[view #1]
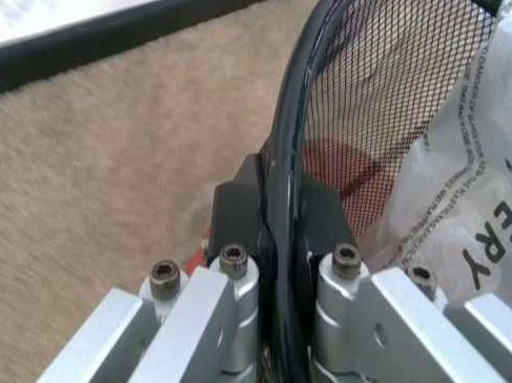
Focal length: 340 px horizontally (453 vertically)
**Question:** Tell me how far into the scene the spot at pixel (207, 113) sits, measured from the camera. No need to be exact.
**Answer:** Looks like 45 cm.

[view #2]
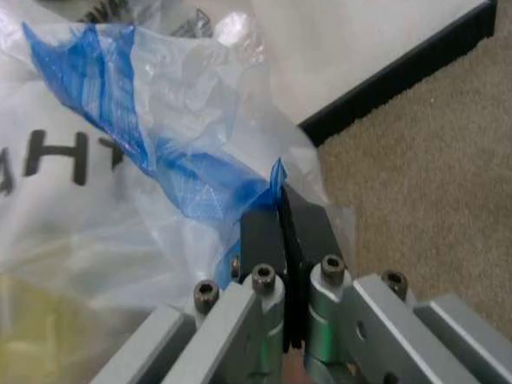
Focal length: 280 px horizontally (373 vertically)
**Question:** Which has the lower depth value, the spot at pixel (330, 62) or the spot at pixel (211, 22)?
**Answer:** The closer one is the spot at pixel (211, 22).

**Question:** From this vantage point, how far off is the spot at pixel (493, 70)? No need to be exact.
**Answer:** It's 44 cm away.

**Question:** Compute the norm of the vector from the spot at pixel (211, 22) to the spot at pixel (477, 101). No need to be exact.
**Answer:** It's about 39 cm.

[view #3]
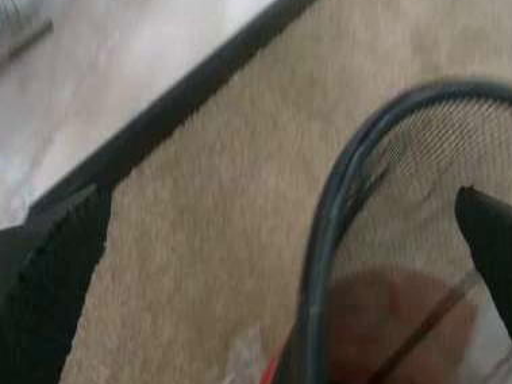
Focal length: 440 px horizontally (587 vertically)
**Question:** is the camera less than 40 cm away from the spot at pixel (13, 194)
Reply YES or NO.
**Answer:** YES

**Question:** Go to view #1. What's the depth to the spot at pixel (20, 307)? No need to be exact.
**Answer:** Its depth is about 30 cm.

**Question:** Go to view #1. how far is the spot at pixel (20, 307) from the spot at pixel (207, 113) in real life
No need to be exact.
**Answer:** That's roughly 26 cm.

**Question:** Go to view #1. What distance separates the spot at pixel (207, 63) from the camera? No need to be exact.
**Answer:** I'd estimate 47 cm.

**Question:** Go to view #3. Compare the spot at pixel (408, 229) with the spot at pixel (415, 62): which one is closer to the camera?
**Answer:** The spot at pixel (408, 229) is closer to the camera.

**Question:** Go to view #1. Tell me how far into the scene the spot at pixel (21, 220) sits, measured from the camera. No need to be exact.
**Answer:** Somewhere near 32 cm.

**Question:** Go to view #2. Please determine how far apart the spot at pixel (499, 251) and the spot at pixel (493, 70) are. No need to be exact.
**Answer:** Looks like 25 cm.

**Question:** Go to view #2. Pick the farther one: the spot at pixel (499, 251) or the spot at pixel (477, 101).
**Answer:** Farther: the spot at pixel (477, 101)

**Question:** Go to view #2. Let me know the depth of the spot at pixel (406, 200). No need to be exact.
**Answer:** Its depth is about 39 cm.

